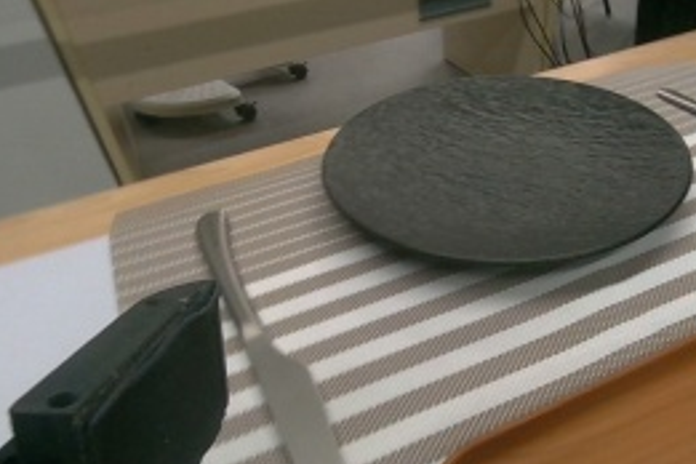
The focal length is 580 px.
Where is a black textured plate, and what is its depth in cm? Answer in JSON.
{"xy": [492, 169], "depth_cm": 34.8}
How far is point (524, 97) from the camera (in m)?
0.399
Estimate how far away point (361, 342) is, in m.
0.259
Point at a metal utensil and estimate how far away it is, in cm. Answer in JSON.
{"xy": [292, 396], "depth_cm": 23.8}
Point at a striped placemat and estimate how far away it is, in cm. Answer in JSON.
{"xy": [441, 348], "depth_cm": 25.2}
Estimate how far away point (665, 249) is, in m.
0.292
